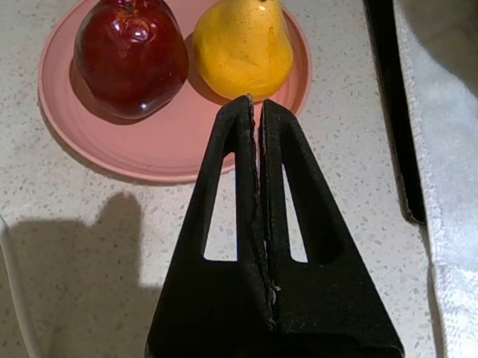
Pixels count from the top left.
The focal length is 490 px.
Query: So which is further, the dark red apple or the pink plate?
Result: the pink plate
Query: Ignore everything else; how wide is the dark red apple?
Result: about 0.065 m
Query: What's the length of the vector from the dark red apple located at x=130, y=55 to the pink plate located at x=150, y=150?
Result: about 0.070 m
